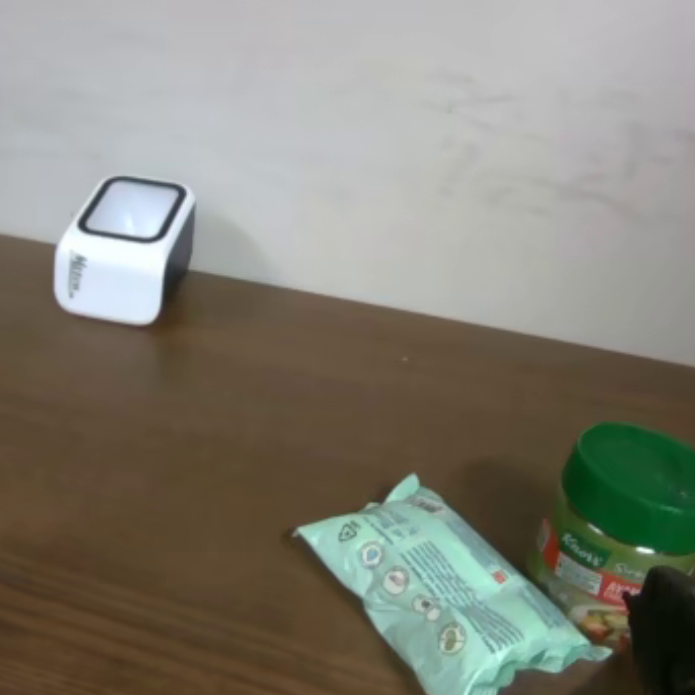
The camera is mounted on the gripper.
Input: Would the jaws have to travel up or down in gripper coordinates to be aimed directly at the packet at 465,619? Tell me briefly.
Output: You'd move down.
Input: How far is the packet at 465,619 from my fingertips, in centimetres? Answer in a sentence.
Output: Measured at the fingertips, my distance to the packet at 465,619 is 19.5 cm.
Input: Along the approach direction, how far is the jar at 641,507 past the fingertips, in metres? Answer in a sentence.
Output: The approach-axis offset between the TCP and the jar at 641,507 is 0.149 m.
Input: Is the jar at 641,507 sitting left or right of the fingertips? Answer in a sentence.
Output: Aligning the TCP with the jar at 641,507 requires a shift to the right.
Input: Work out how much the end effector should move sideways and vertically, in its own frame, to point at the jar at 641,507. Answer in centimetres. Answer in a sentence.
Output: It's 14.4 cm to the right and 9.5 cm down in the gripper's frame.
